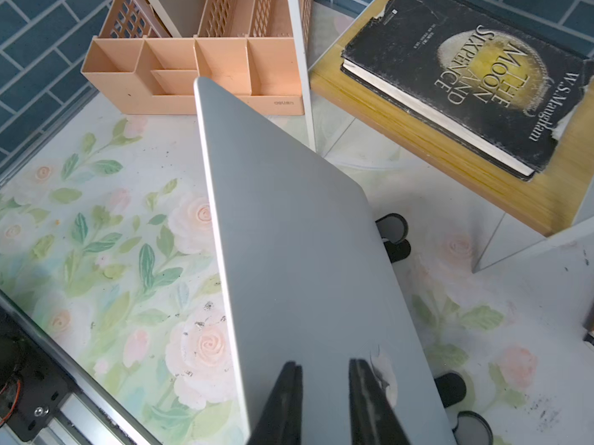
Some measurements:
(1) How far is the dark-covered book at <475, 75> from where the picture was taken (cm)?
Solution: about 28.5 cm
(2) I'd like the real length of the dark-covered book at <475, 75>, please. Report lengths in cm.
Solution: about 20.9 cm
